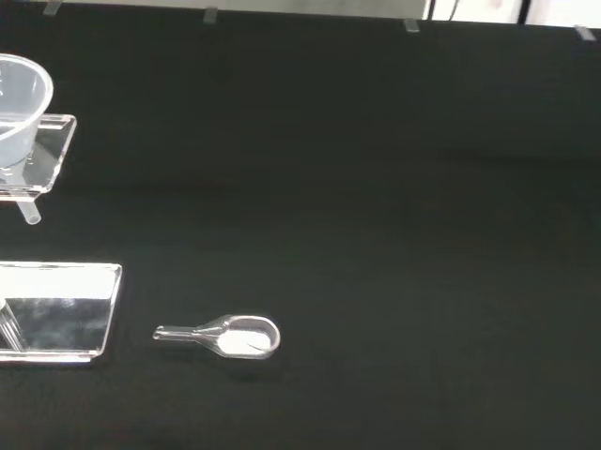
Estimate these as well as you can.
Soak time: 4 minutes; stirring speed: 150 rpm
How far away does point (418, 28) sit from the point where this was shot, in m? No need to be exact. Approx. 0.90 metres
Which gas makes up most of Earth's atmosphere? Nitrogen
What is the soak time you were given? 4 minutes
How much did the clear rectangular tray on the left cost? I can't tell from the photo.
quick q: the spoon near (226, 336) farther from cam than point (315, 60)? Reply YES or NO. NO
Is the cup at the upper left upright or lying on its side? The cup is standing upright.
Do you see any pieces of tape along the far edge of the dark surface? Yes, there are several pieces of tape along the far edge.
